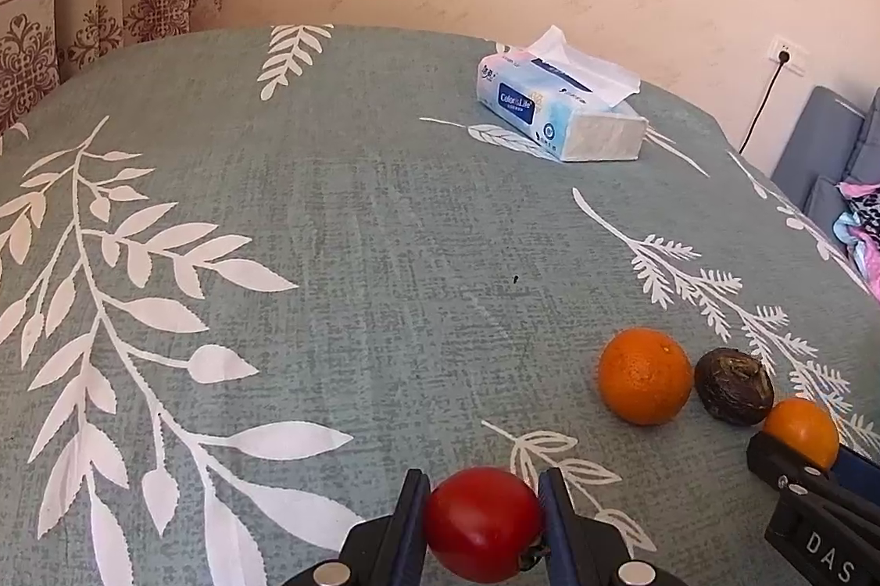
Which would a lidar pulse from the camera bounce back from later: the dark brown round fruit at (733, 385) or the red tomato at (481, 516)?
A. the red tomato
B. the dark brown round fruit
B.

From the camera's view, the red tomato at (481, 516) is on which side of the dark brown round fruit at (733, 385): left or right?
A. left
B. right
A.

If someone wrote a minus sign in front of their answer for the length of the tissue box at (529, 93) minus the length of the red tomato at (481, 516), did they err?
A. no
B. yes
B.

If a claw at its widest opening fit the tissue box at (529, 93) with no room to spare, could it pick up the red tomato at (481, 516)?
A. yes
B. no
A.

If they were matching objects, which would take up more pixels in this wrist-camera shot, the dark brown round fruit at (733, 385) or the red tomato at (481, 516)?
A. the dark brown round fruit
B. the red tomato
B.

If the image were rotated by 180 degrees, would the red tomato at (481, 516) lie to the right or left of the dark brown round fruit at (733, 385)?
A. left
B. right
B.

